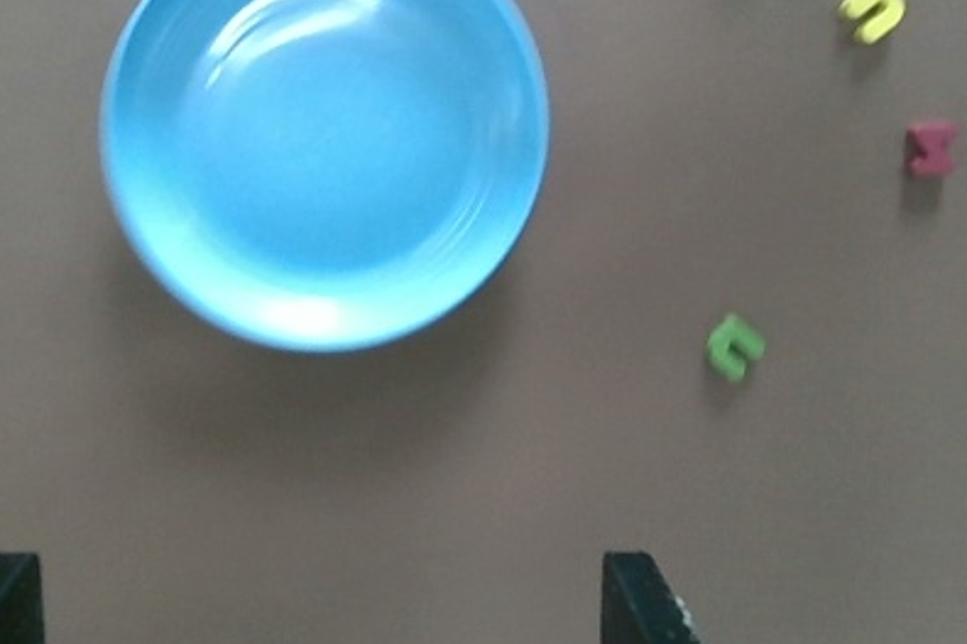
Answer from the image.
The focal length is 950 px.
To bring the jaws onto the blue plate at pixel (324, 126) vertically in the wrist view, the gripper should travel 7.8 centimetres up.
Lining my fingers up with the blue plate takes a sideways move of 1.8 centimetres left.
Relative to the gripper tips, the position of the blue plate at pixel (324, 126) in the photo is higher.
